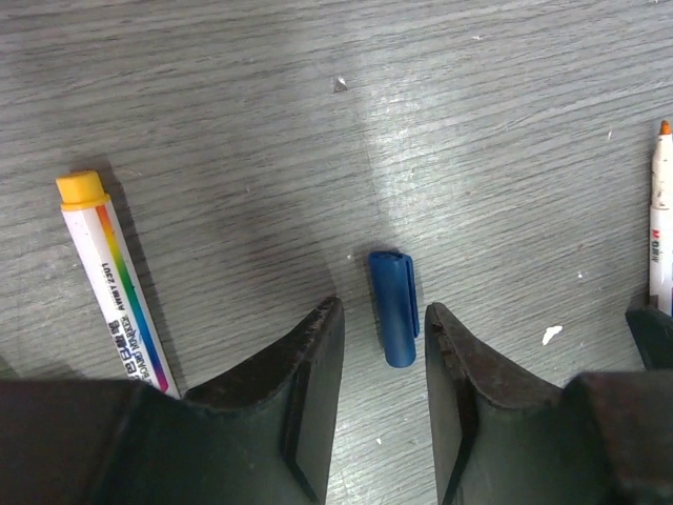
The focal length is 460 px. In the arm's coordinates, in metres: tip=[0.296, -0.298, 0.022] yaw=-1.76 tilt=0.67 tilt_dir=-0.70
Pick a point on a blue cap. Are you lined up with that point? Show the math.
Blue cap: pixel (390, 263)
Going straight down, the gripper lands at: (381, 309)
Offset right in the picture ≈ 0.002 m
Offset up in the picture ≈ 0.017 m
Picture right, in the arm's axes = (cos(yaw), sin(yaw)) = (cos(-1.76), sin(-1.76)) = (-0.188, -0.982)
Picture up, in the arm's axes = (-sin(yaw), cos(yaw)) = (0.982, -0.188)
Move = offset right × picture right + offset up × picture up = 0.002 × (-0.188, -0.982) + 0.017 × (0.982, -0.188) = (0.016, -0.005) m
New position = tip + move = (0.296, -0.298) + (0.016, -0.005) = (0.312, -0.303) m
Length of the move = √(0.016² + (-0.005)²) = 0.017 m
Lined up (within 0.02 m)? 0.017 < 0.02, so yes
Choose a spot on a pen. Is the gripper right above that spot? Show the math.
Pen: pixel (86, 207)
Going straight down, the gripper lands at: (381, 309)
Offset right in the picture ≈ -0.076 m
Offset up in the picture ≈ 0.040 m
Picture right, in the arm's axes = (cos(yaw), sin(yaw)) = (cos(-1.76), sin(-1.76)) = (-0.188, -0.982)
Picture up, in the arm's axes = (-sin(yaw), cos(yaw)) = (0.982, -0.188)
Move = offset right × picture right + offset up × picture up = -0.076 × (-0.188, -0.982) + 0.040 × (0.982, -0.188) = (0.054, 0.067) m
New position = tip + move = (0.296, -0.298) + (0.054, 0.067) = (0.350, -0.231) m
Length of the move = √(0.054² + 0.067²) = 0.086 m
Lined up (within 0.02 m)? 0.086 ≥ 0.02, so no
